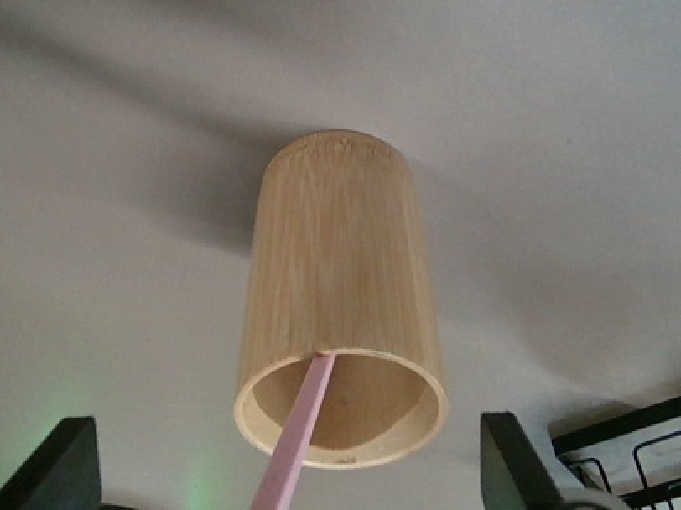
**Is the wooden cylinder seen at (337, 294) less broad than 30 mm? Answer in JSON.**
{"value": false}

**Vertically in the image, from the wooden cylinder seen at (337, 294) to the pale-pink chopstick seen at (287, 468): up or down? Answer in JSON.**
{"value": "down"}

